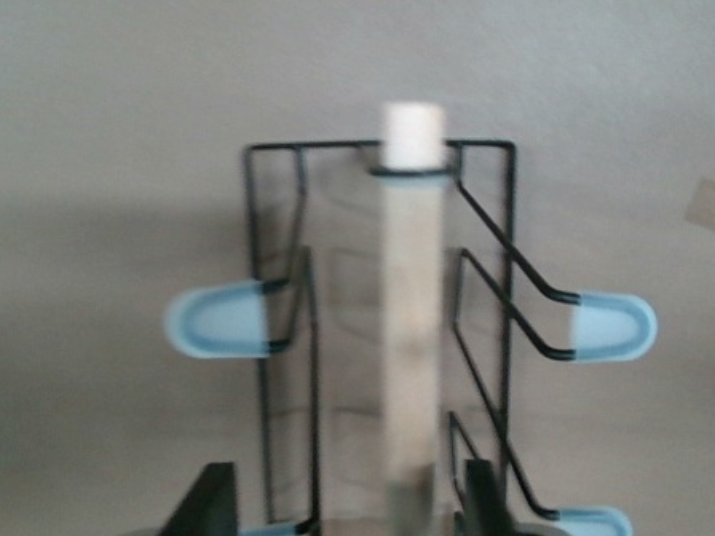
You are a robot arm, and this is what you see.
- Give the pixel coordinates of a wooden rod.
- column 412, row 281
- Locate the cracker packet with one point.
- I don't see any cracker packet in this image.
